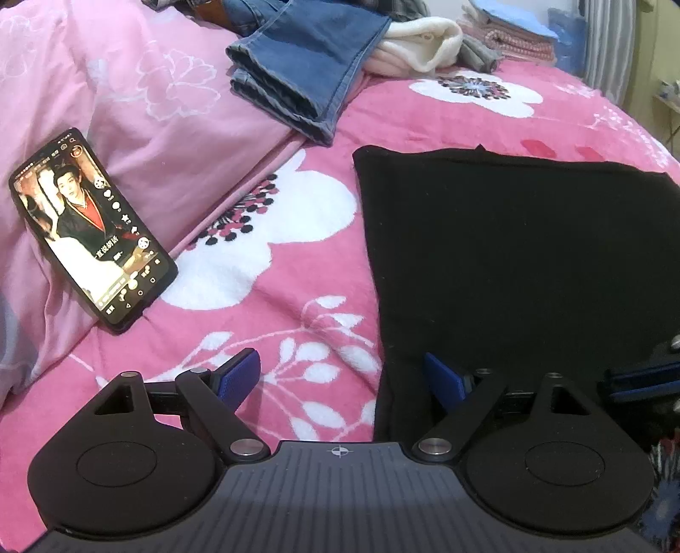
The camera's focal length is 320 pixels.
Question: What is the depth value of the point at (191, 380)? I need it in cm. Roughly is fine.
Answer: That's 9 centimetres.

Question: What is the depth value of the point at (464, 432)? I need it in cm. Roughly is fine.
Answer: That's 7 centimetres.

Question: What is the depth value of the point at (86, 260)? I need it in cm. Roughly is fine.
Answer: That's 18 centimetres.

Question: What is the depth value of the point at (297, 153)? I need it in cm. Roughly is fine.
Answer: That's 31 centimetres.

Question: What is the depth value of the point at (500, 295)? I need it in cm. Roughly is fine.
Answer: That's 17 centimetres.

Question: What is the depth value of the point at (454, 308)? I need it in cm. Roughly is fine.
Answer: That's 17 centimetres.

